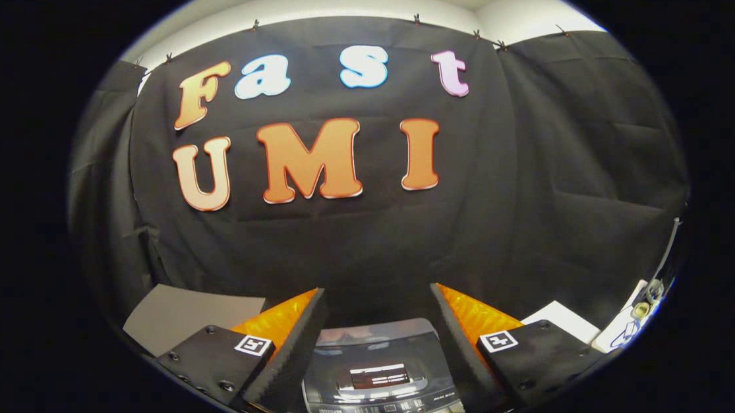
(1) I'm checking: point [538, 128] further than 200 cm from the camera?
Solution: no
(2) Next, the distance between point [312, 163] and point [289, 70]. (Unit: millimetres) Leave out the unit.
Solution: 464
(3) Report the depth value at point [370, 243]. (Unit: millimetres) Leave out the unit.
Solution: 849
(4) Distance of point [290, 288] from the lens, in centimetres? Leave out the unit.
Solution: 83
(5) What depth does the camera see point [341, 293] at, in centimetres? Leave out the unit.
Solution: 88
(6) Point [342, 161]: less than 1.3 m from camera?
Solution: yes
